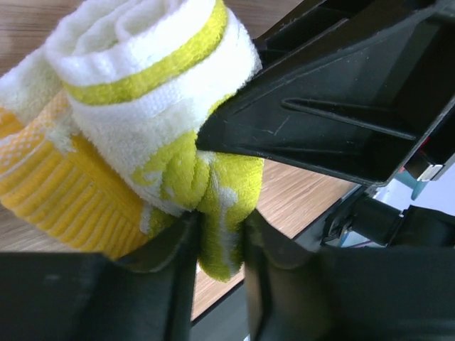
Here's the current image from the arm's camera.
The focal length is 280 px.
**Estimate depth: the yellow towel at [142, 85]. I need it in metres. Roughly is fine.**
around 0.08 metres

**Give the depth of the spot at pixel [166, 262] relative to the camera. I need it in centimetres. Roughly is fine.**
around 7 centimetres

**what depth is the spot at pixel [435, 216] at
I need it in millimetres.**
around 367 millimetres

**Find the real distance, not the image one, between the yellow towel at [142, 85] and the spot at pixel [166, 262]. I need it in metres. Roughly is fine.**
around 0.05 metres

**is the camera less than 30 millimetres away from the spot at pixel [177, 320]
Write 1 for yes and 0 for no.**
0

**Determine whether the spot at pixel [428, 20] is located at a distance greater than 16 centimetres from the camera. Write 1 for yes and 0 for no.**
0

